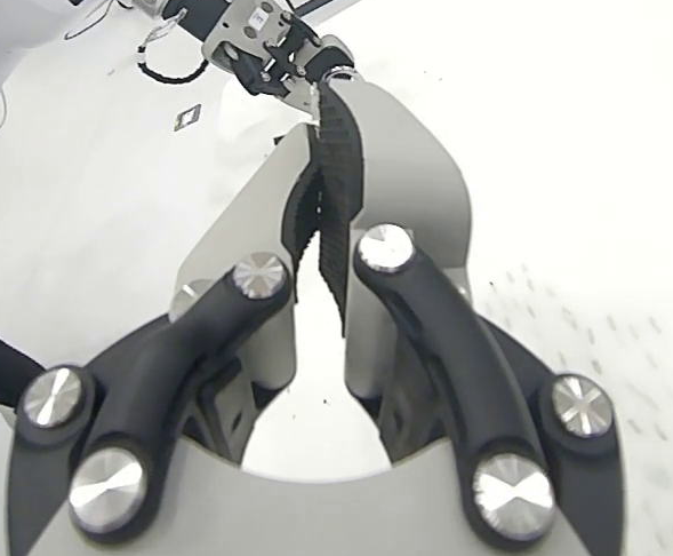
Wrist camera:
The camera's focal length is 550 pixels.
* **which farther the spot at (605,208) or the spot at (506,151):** The spot at (506,151).
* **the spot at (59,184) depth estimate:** 251 cm.
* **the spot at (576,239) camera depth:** 32 cm.
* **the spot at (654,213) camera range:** 31 cm.
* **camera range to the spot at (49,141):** 290 cm.
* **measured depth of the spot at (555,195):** 35 cm.
